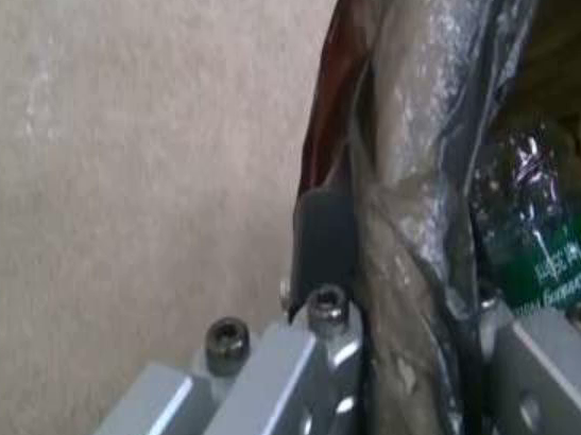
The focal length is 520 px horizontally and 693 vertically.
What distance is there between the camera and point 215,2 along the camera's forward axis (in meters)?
0.444

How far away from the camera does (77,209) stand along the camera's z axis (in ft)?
1.257

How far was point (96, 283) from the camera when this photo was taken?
36.9 cm

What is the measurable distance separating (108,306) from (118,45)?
16.2cm

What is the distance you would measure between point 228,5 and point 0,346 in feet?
0.843

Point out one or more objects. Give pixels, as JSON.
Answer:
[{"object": "bottle", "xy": [563, 259]}]

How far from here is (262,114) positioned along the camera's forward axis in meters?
0.420

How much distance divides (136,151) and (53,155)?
5.9 cm

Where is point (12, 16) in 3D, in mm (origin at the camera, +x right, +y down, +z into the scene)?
(-225, -123, 425)

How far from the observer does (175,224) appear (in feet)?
1.272

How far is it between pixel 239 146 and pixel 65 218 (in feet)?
0.427

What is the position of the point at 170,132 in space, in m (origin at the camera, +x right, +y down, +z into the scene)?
(-0.093, -0.051, 0.408)

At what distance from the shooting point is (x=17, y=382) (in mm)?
347

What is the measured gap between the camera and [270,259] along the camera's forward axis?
390mm

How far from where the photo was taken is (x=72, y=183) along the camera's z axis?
388mm
